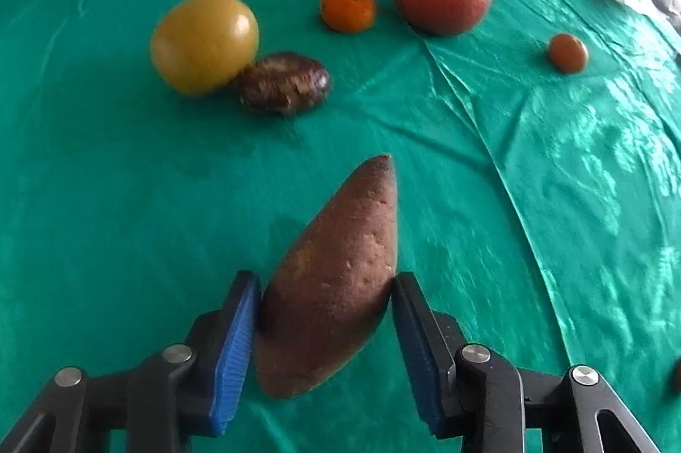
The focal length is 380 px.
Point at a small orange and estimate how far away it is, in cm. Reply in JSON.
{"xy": [348, 8], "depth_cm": 20.7}
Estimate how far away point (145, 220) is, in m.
0.150
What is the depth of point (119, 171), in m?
0.159
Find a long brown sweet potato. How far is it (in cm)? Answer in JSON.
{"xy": [328, 269], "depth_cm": 11.1}
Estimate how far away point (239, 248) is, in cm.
15.1
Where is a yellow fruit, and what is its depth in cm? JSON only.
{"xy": [205, 42], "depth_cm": 15.1}
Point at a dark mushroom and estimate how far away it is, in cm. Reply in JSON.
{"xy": [285, 83], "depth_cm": 16.1}
